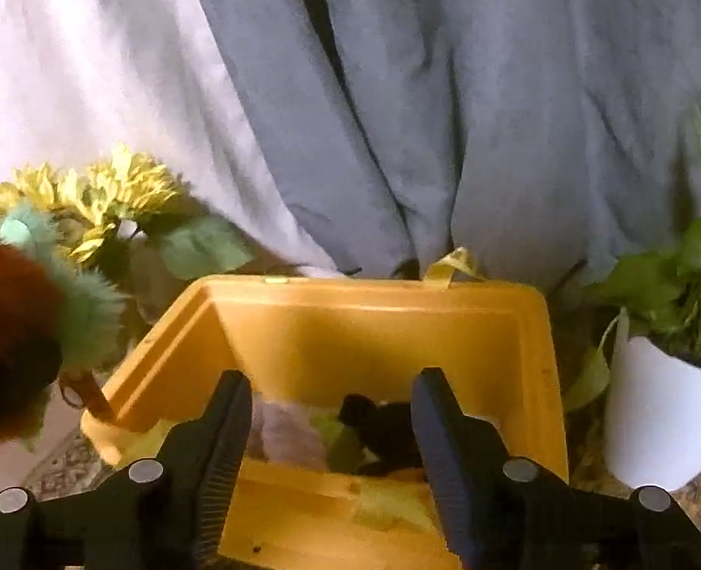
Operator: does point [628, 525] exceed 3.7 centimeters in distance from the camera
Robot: Yep
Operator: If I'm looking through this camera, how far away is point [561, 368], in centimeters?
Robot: The camera is 44 centimeters from point [561, 368].
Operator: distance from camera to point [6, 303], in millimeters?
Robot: About 108 millimeters.
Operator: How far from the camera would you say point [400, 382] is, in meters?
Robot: Close to 0.40 meters.
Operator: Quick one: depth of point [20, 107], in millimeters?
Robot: 417 millimeters from the camera.
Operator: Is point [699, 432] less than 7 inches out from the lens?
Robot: Nope
